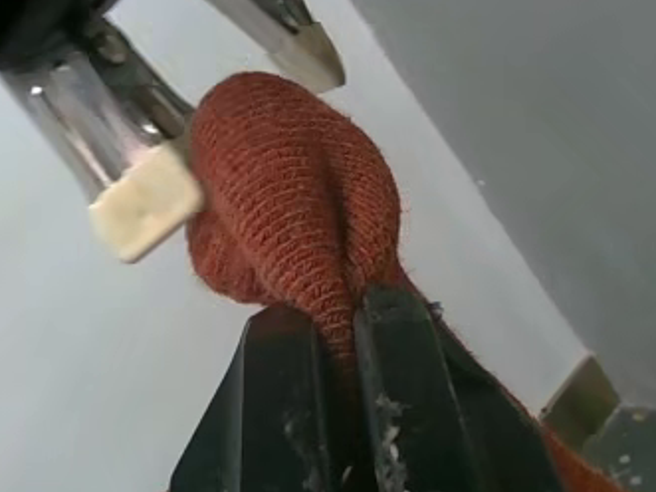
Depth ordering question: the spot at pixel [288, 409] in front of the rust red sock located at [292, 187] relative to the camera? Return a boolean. True
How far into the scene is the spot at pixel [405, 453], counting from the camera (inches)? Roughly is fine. 3 in
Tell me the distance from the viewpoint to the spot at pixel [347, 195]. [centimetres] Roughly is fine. 10 cm
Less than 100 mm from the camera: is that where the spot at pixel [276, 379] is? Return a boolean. True
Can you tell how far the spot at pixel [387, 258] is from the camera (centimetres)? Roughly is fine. 10 cm
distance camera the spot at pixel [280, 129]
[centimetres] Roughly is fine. 10 cm
